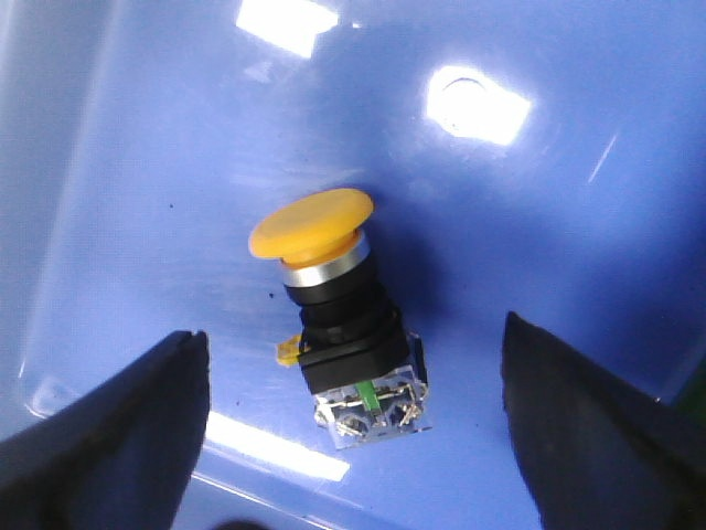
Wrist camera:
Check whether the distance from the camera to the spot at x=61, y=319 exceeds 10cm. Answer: Yes.
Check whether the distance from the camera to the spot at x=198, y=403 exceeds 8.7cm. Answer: Yes.
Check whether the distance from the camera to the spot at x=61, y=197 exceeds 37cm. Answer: No.
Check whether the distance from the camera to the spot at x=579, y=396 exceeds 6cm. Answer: Yes.
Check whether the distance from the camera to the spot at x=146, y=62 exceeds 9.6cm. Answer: Yes.
